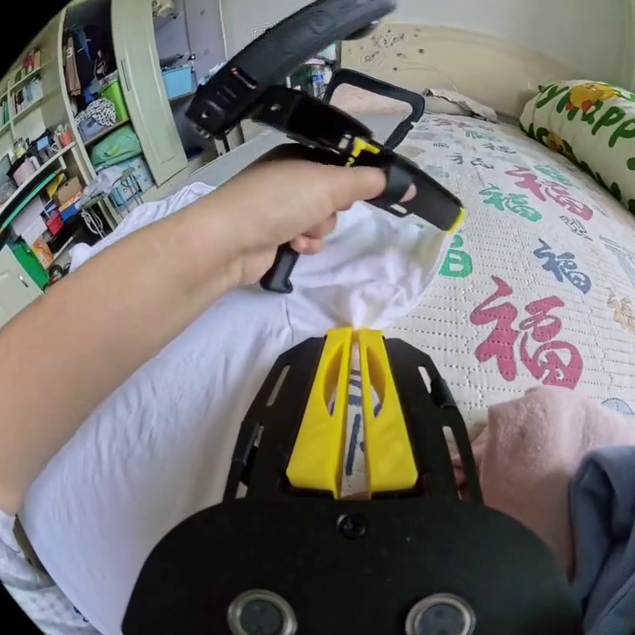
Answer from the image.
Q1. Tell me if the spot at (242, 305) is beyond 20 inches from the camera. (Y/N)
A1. N

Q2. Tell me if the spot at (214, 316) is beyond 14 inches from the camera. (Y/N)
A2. N

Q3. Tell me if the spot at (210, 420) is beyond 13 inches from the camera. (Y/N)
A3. N

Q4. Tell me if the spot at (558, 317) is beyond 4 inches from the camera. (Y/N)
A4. Y

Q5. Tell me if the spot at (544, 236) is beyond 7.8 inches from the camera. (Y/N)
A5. Y

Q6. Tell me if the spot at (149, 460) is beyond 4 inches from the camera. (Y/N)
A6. Y

